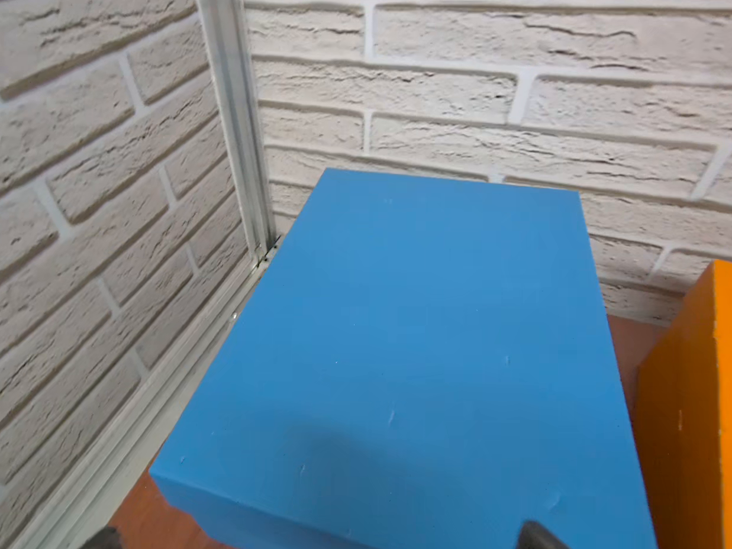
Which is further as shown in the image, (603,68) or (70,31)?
(603,68)

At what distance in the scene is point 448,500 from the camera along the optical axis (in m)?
0.198

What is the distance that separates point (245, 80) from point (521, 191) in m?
0.306

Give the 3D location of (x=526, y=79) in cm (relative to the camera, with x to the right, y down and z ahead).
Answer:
(14.4, -16.5, 39.9)

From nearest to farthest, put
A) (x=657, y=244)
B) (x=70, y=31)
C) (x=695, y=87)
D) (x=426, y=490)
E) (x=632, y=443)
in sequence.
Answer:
(x=426, y=490), (x=632, y=443), (x=70, y=31), (x=695, y=87), (x=657, y=244)

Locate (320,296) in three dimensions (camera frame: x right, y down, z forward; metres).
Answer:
(-0.036, 0.017, 0.298)

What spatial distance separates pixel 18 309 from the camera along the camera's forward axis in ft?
0.872

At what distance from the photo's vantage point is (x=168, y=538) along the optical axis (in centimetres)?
27.9

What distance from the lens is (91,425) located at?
350 mm

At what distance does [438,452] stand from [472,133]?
1.067ft

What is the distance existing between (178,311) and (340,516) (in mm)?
340

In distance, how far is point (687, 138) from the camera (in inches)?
15.30

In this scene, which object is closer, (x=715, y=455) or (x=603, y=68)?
(x=715, y=455)

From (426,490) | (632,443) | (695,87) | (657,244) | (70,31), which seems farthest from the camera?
(657,244)

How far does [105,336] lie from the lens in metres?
0.350

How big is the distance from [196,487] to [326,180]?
302 millimetres

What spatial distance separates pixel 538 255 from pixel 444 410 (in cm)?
15.8

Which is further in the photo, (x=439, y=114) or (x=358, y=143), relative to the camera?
(x=358, y=143)

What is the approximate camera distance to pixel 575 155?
1.389 ft

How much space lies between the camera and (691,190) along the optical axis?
0.409 metres

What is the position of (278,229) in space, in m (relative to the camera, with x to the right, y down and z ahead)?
(-0.135, -0.062, 0.597)

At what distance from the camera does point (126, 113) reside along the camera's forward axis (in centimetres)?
32.4

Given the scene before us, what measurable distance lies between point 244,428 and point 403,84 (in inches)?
14.00
